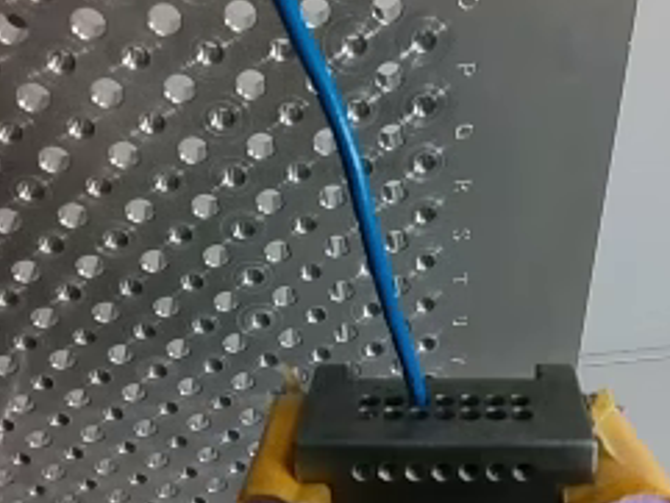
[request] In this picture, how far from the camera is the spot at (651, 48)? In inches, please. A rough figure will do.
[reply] 37 in.
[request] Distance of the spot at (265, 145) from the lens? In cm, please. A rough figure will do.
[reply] 26 cm.
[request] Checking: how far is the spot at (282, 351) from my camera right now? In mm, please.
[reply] 311 mm.
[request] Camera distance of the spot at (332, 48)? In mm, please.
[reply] 241 mm.
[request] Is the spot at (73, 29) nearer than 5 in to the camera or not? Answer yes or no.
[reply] No.
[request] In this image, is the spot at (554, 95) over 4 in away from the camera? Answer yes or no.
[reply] Yes.
